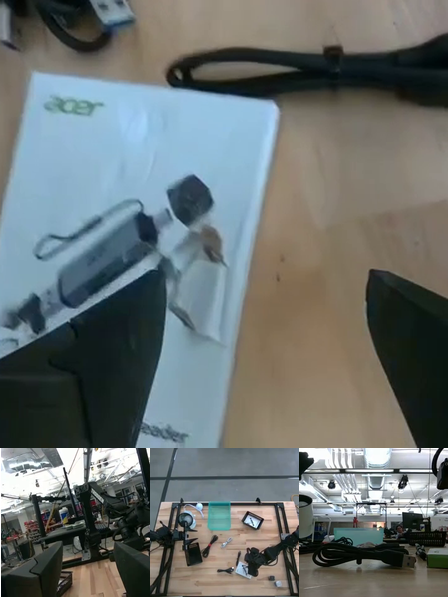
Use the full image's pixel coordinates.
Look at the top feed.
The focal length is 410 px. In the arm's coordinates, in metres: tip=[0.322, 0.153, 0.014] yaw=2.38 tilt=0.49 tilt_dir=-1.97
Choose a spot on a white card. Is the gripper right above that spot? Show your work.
White card: pixel (132, 236)
Where the gripper would land: (280, 287)
Gap right in the picture ≈ -0.044 m
Gap up in the picture ≈ 0.016 m
Picture right, in the arm's axes = (cos(yaw), sin(yaw)) = (cos(2.38), sin(2.38)) = (-0.724, 0.690)
Picture up, in the arm's axes = (-sin(yaw), cos(yaw)) = (-0.690, -0.724)
Move = gap right × picture right + gap up × picture up = -0.044 × (-0.724, 0.690) + 0.016 × (-0.690, -0.724) = (0.021, -0.042) m
Goal = tip + move = (0.322, 0.153) + (0.021, -0.042) = (0.343, 0.111) m
Length of the move = √(0.021² + (-0.042)²) = 0.047 m
Lined up (within 0.02 m)? 0.047 ≥ 0.02, so no
